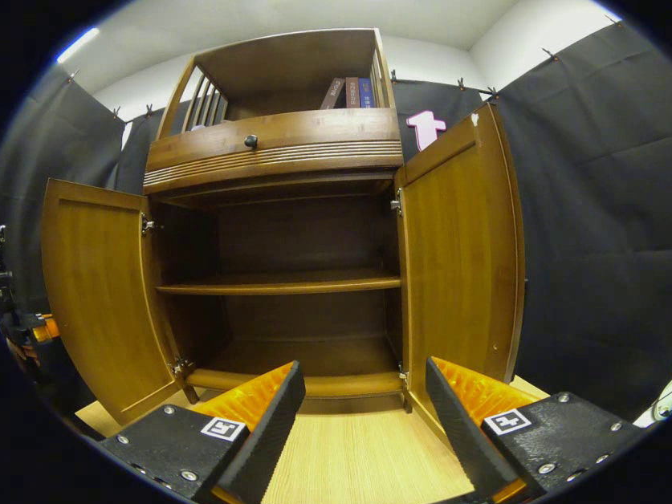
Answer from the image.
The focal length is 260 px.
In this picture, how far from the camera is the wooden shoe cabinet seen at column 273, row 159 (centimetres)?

Looks like 38.8 cm.

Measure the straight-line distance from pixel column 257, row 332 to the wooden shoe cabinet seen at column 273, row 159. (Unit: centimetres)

The distance is about 59.2 cm.

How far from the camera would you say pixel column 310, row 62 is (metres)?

Roughly 0.571 m.

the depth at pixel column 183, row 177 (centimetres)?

I'd say 39.2 cm.

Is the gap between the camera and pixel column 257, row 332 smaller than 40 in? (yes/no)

yes

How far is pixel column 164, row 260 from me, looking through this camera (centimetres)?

47.9 cm or so.

